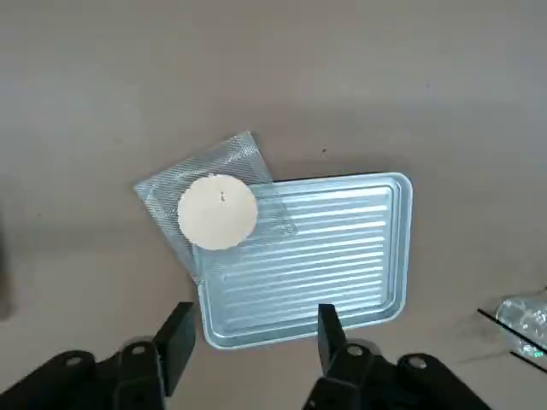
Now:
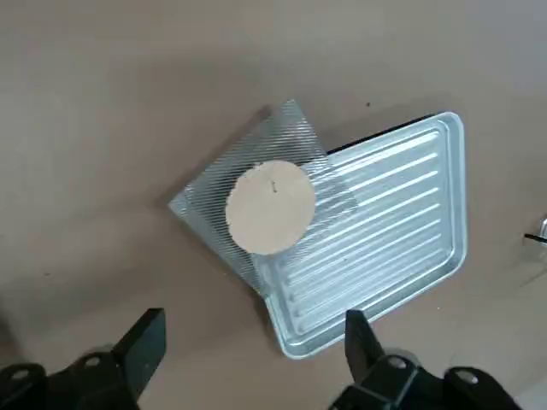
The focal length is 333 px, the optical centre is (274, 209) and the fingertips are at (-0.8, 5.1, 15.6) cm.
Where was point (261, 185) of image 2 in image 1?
[212, 192]
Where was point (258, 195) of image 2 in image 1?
[208, 199]
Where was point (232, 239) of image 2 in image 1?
[179, 228]
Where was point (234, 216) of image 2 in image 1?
[185, 210]
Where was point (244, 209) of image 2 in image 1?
[194, 208]
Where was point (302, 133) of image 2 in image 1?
[252, 159]
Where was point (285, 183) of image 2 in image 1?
[233, 196]
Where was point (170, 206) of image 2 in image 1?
[135, 188]
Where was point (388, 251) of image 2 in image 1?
[324, 281]
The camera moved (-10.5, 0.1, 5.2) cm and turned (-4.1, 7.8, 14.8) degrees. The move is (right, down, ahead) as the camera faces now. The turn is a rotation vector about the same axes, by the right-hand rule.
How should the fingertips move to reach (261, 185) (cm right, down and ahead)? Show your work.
In image 1: (212, 192)
Lens distortion: small
With the camera's turn undone = (212, 192) rotated by (4.1, -7.8, -14.8) degrees = (158, 190)
Disparity in x = 158 − 261 = -103 px
Pixels from centre = 158 − 274 = -116 px
Depth = (focal length × move right − pixels from centre × move ahead) / disparity = (333 × (-10.5) − (-116) × 5.2) / (-103) = (-3496.5 − (-603.2)) / (-103) = -2893.3 / (-103) = 28.1 cm
Right of the camera = (x − centre x) × depth / focal length = (261 − 274) × 28.1 / 333 = -1.1 cm
Down from the camera = (y − centre y) × depth / focal length = (185 − 209) × 28.1 / 333 = -2.0 cm
Offset = (right, down, depth) − fingertips = (-1.1, -2.0, 28.1) − (-0.8, 5.1, 15.6) = (-0.3, -7.1, 12.5) cm
Between the fingers? no
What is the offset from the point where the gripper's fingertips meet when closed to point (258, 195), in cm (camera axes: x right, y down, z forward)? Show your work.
In image 1: (208, 199)
Lens distortion: small
With the camera's turn undone = (208, 199) rotated by (4.1, -7.8, -14.8) degrees = (156, 198)
Disparity in x = 156 − 258 = -102 px
Pixels from centre = 156 − 274 = -118 px
Depth = (focal length × move right − pixels from centre × move ahead) / disparity = (333 × (-10.5) − (-118) × 5.2) / (-102) = (-3496.5 − (-613.6)) / (-102) = -2882.9 / (-102) = 28.3 cm
Right of the camera = (x − centre x) × depth / focal length = (258 − 274) × 28.3 / 333 = -1.4 cm
Down from the camera = (y − centre y) × depth / focal length = (195 − 209) × 28.3 / 333 = -1.2 cm
Offset = (right, down, depth) − fingertips = (-1.4, -1.2, 28.3) − (-0.8, 5.1, 15.6) = (-0.6, -6.3, 12.7) cm
Between the fingers? no
